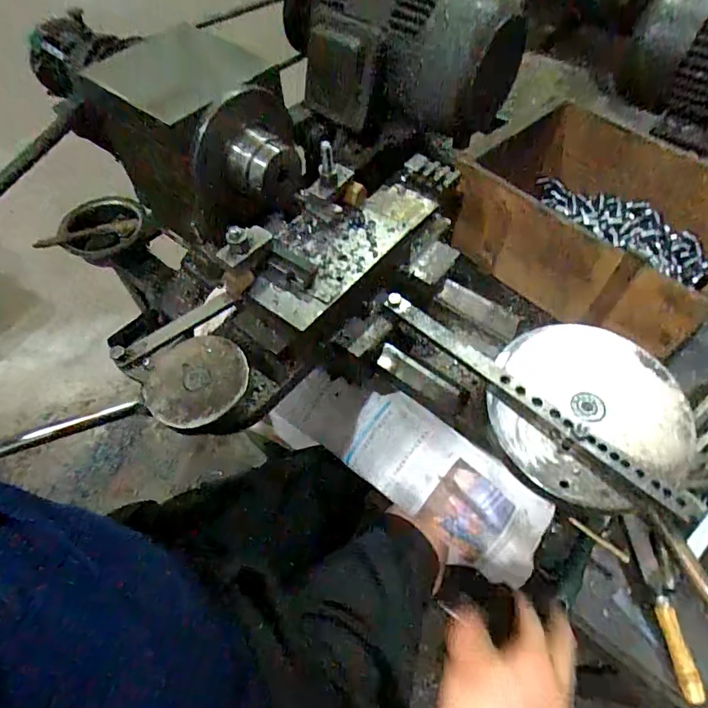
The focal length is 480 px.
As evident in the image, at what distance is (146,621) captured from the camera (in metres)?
0.462

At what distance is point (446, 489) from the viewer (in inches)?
21.46

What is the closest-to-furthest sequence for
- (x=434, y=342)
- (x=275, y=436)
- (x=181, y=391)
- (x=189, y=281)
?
1. (x=181, y=391)
2. (x=434, y=342)
3. (x=189, y=281)
4. (x=275, y=436)

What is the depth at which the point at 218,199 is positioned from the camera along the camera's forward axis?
0.587 metres

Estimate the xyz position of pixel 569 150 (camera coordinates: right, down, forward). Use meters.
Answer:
(0.338, -0.319, 0.747)

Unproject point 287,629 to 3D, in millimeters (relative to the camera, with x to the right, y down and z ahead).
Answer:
(-71, 292, 509)

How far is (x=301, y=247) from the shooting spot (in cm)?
51.4

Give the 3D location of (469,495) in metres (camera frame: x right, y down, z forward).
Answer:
(0.130, 0.159, 0.537)

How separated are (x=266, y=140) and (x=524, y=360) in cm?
36.6

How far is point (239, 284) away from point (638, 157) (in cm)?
65.3

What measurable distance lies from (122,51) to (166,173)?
0.513 ft

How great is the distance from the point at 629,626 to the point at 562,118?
62.9 cm

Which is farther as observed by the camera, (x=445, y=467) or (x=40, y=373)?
(x=40, y=373)

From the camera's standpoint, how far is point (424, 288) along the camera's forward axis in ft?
1.867

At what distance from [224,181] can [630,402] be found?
505 millimetres

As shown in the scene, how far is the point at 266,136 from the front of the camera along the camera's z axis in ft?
1.729

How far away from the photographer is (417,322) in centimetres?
51.4

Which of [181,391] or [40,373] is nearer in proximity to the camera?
[181,391]

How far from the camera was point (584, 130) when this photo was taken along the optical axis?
0.714 metres

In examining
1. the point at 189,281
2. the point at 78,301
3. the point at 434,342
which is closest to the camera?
the point at 434,342

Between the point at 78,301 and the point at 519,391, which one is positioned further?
the point at 78,301

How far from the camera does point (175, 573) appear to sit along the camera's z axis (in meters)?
0.497

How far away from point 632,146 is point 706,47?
0.138m
